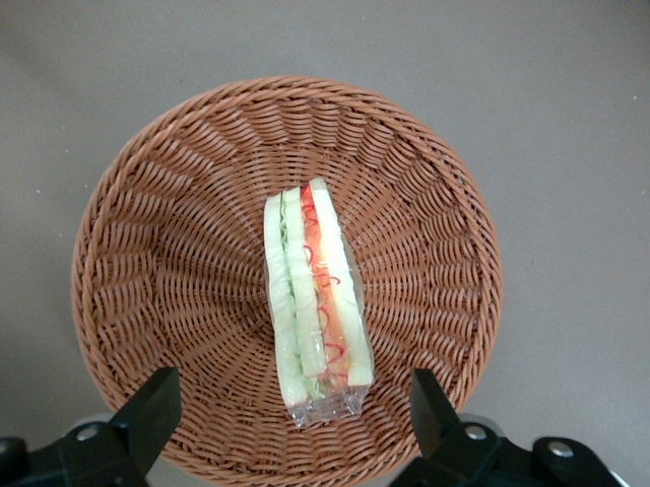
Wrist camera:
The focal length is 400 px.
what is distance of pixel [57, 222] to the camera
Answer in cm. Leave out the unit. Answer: 30.5
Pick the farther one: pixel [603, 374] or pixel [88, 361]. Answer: pixel [603, 374]
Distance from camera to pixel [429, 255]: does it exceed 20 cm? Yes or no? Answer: Yes
